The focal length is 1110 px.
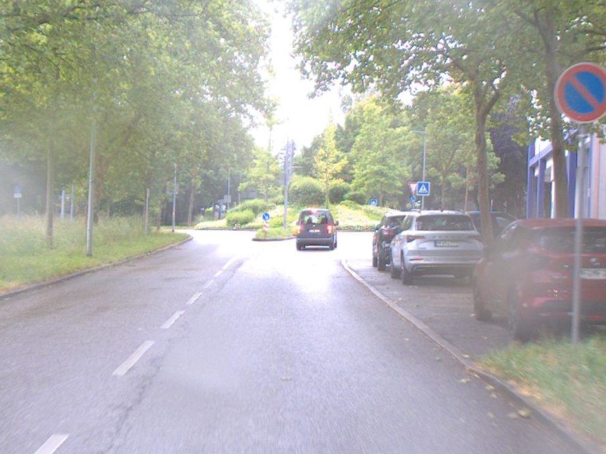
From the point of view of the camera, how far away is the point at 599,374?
9.35m

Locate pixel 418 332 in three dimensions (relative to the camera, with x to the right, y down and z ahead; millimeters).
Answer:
(1484, 1295, 14455)

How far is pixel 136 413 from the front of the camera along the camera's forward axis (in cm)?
860

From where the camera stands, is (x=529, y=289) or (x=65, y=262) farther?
(x=65, y=262)

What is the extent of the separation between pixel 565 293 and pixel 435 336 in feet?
5.80

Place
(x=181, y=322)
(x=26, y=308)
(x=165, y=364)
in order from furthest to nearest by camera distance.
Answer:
(x=26, y=308) > (x=181, y=322) > (x=165, y=364)

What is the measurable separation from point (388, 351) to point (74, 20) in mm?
18006

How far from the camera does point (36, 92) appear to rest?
27941mm

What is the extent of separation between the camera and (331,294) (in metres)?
21.3

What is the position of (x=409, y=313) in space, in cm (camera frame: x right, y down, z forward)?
(163, 125, 1707)

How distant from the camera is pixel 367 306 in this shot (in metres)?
18.8

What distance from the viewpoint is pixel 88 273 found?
1122 inches

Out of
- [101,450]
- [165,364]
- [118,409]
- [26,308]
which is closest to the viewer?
[101,450]

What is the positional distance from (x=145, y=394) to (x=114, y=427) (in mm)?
1373

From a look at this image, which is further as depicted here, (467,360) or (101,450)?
(467,360)

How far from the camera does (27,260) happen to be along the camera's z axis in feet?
94.7

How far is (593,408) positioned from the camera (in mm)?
7808

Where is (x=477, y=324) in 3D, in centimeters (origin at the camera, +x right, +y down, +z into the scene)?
(234, 126, 1503)

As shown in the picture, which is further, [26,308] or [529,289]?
[26,308]

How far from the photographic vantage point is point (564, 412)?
8.13 meters

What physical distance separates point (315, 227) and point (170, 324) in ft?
117

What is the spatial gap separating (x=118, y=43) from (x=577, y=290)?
53.1 feet

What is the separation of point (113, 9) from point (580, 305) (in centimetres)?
2032
